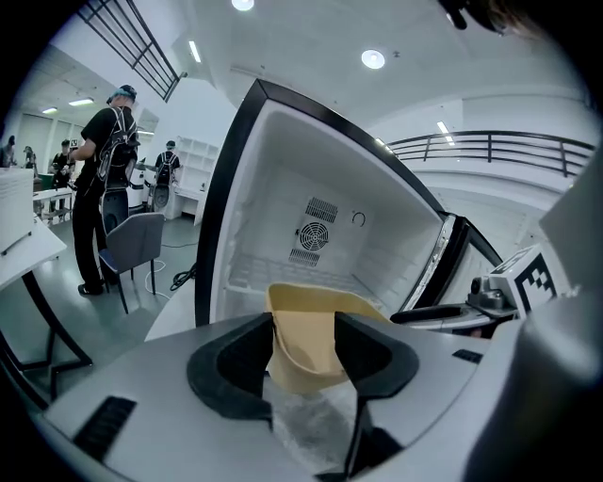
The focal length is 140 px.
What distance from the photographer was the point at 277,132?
0.478ft

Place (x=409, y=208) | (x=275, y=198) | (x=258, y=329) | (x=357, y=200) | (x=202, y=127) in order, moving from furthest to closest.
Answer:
(x=202, y=127) → (x=357, y=200) → (x=275, y=198) → (x=409, y=208) → (x=258, y=329)

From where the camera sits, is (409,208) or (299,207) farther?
(299,207)

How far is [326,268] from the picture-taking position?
1.444 ft

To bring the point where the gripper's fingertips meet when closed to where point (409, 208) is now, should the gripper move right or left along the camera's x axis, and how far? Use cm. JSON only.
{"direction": "right", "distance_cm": 21.5}

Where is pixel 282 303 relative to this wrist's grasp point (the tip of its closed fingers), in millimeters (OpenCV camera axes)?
(-30, 10, 31)

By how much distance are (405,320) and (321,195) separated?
0.32 m

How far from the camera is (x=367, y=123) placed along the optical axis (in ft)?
11.55

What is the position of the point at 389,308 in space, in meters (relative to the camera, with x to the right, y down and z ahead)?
(0.212, 0.162, 0.302)

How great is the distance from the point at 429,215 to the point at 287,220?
0.32 m

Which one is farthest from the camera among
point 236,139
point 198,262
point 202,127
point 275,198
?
point 202,127

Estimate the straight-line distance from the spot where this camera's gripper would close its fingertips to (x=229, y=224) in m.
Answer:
0.12

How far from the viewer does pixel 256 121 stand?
0.11m

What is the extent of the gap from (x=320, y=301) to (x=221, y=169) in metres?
0.17

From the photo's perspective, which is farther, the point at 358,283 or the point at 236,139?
the point at 358,283

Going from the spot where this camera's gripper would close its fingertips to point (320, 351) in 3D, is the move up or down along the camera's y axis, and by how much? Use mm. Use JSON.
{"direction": "down", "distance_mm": 52}

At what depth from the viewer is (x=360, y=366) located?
0.204 ft

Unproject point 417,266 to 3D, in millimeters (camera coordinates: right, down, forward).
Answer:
(254, 53, 266)

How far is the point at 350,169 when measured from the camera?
0.683 ft

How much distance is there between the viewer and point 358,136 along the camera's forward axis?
13.8 centimetres

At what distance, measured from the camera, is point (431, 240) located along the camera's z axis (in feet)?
0.81

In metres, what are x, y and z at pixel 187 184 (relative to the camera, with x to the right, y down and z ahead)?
(-2.644, -1.331, 2.600)

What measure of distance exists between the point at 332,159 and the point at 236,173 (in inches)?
5.58

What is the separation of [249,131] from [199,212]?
11.721ft

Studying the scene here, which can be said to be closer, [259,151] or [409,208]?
[259,151]

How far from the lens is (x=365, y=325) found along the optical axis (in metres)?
0.07

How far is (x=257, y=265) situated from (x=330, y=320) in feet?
0.69
